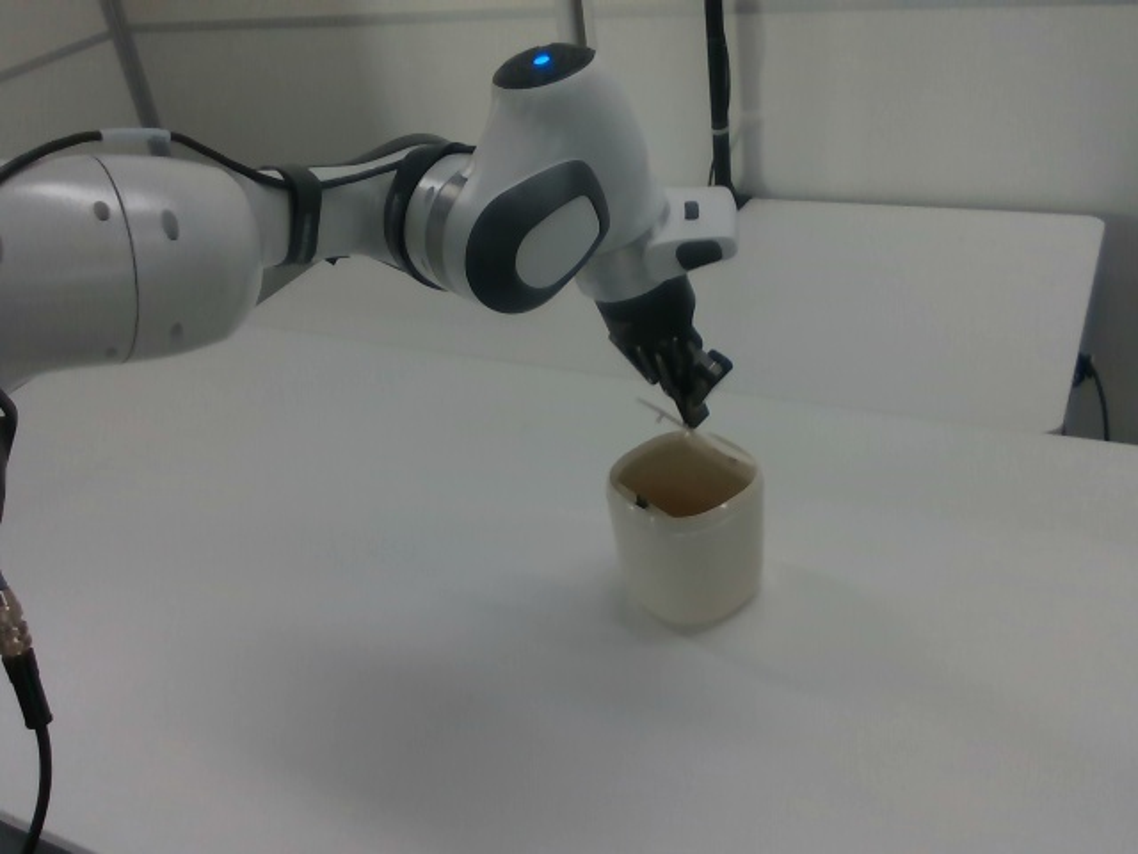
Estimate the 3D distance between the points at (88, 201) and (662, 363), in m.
0.466
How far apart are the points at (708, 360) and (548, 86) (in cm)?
26.4
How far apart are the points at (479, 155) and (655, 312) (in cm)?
19.2
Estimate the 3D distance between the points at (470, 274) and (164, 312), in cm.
20.8
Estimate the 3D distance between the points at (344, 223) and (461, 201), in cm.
9.7
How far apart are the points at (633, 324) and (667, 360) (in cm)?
5.8
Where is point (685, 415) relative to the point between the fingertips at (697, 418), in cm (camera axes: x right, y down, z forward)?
-1.3, -0.3, -1.6
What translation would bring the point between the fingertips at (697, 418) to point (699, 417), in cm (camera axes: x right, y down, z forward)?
-0.1, -0.1, -2.0
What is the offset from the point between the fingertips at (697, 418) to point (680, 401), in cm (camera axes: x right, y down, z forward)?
-1.9, -1.5, -3.3
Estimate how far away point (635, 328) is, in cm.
82.7
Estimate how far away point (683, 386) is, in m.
0.899
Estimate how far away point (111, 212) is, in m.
0.529
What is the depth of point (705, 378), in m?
0.849
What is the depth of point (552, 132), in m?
0.693
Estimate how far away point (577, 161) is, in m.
0.706
